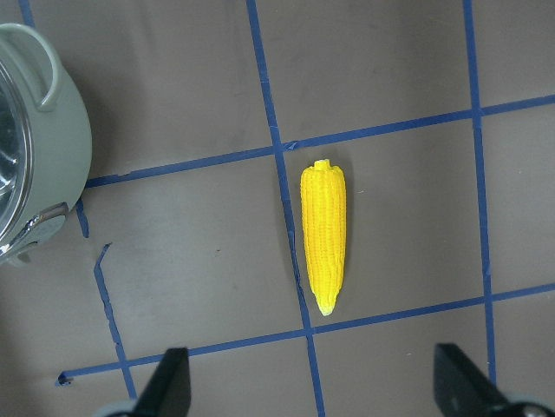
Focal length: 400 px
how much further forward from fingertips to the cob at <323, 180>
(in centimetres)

29.0

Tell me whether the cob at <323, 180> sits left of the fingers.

no

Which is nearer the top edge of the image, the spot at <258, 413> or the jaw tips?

the jaw tips

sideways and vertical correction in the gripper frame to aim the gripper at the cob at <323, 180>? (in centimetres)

3.3 right; 6.0 up

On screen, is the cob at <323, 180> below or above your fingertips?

above

